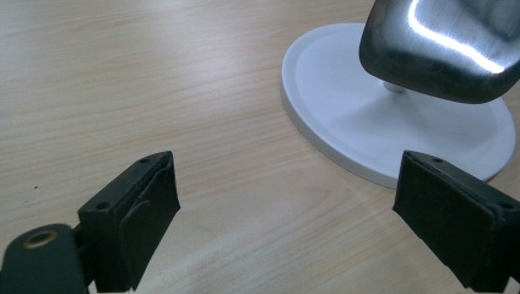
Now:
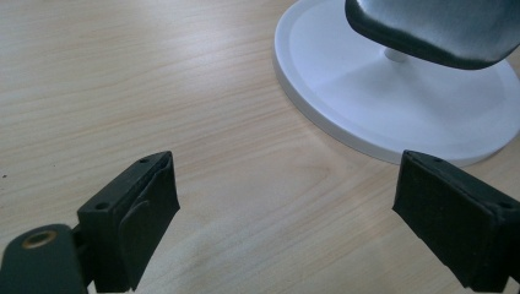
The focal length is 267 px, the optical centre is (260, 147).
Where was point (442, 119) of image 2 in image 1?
[436, 147]
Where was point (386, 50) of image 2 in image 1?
[386, 81]
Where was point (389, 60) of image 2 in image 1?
[388, 90]
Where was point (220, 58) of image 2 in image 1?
[231, 84]
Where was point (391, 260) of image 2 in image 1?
[385, 279]
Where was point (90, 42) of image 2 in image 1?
[115, 67]
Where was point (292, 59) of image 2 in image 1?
[298, 87]
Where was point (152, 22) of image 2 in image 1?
[171, 50]
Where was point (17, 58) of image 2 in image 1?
[51, 80]
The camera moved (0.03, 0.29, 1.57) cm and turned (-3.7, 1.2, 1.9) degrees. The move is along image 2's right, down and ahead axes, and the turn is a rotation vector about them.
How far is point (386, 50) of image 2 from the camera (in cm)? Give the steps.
Match in image 1: (386, 81)
Lens distortion: small
Corrected for the turn = (386, 81) rotated by (3.7, -1.2, -1.9) degrees = (379, 59)
Parallax in y = 59 − 50 = 9 px, too small to triangulate
Depth by eye ≈ 22.5 cm
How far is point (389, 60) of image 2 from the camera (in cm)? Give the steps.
Match in image 1: (388, 90)
Lens distortion: small
Corrected for the turn = (388, 90) rotated by (3.7, -1.2, -1.9) degrees = (381, 68)
Parallax in x = 381 − 389 = -8 px, too small to triangulate
Depth by eye ≈ 22.4 cm
